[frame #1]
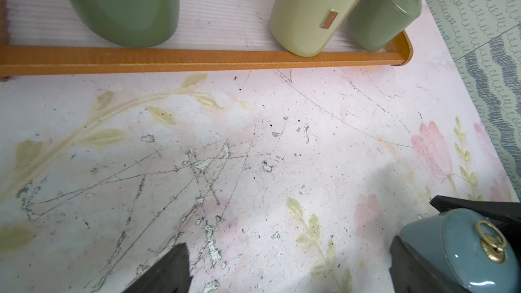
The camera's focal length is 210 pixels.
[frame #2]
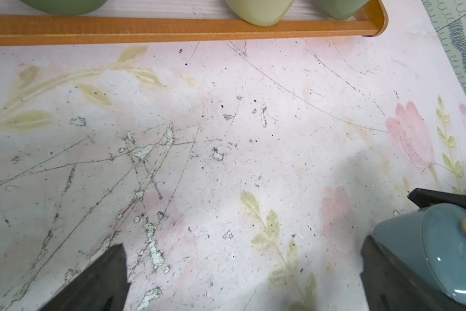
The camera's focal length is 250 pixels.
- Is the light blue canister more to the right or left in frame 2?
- Right.
